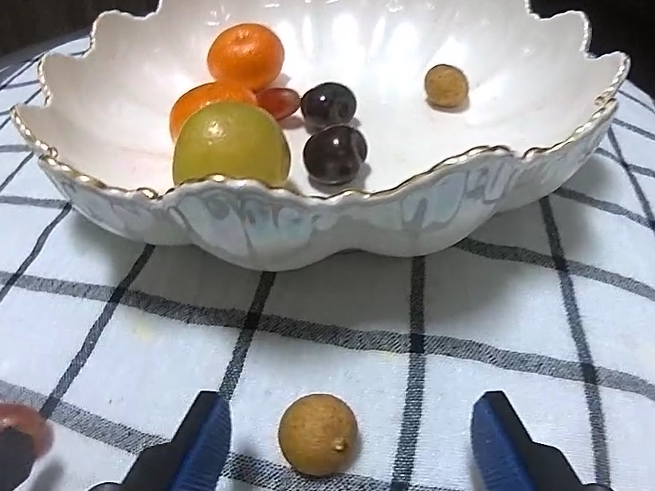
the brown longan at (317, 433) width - 2cm
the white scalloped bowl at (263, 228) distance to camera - 13cm
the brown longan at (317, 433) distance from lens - 12cm
